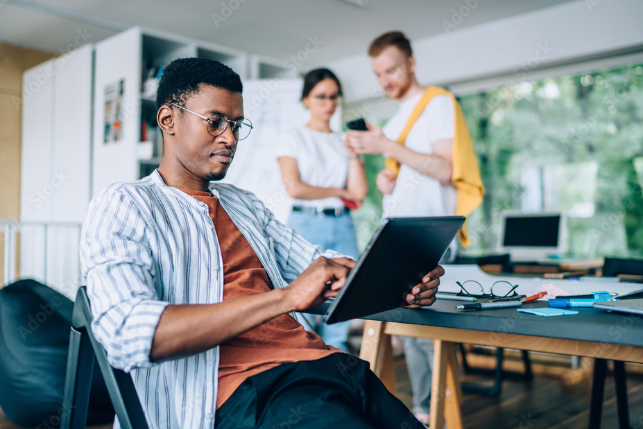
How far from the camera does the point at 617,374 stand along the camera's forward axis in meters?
2.19

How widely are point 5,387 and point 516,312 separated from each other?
2.21 m

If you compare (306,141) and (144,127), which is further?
(144,127)

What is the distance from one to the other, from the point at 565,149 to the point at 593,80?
62 cm

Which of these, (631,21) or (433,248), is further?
(631,21)

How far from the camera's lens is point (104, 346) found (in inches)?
35.4

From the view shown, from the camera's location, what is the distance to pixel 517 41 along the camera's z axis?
14.2 ft

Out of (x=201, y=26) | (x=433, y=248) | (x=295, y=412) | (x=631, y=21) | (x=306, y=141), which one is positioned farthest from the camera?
(x=201, y=26)

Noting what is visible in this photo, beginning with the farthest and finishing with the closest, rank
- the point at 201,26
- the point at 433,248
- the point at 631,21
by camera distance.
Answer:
the point at 201,26, the point at 631,21, the point at 433,248

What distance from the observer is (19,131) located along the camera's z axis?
506cm

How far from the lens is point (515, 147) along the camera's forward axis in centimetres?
501

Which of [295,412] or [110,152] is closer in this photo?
[295,412]

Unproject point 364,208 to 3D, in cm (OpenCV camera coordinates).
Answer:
(44, -6, 564)

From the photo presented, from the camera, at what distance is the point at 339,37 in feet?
15.9

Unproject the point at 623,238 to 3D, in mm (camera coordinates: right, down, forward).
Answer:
(2505, 195, 4522)

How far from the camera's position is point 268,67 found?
4.69 meters

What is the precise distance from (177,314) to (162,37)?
3.38m

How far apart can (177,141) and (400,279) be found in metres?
0.57

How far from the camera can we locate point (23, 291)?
2.44 metres

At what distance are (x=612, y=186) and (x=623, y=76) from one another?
2.92 ft

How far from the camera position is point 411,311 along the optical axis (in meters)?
1.10

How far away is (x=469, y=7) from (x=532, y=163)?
1.54m

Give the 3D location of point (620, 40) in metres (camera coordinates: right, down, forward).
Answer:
(2.10, -1.23, 3.85)
